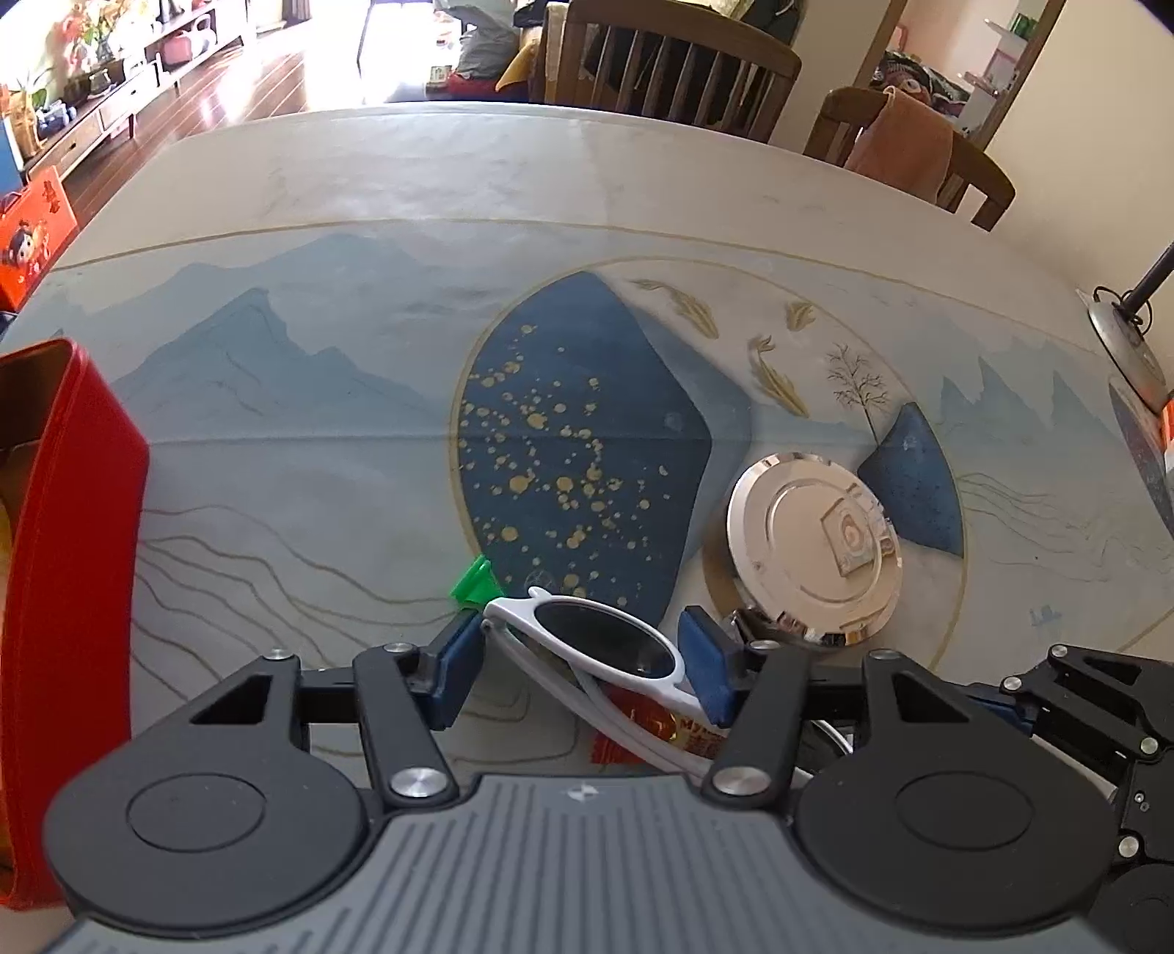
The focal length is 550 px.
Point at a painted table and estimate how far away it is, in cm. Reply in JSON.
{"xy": [331, 514], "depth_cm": 17.8}
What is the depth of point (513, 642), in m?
0.146
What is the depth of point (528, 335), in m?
0.232
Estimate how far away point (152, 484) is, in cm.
16.7
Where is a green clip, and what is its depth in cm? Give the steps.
Location: (475, 584)
Endpoints: (454, 599), (492, 574)
Apparent size = sqrt((492 - 454)^2 + (599 - 574)^2) = 45 px
Physical size ≈ 1.5 cm
Distance = focal length * physical size / apparent size = 550 * 1.5 / 45 = 18.3 cm
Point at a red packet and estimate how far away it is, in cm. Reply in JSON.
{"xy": [639, 727], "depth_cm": 13.4}
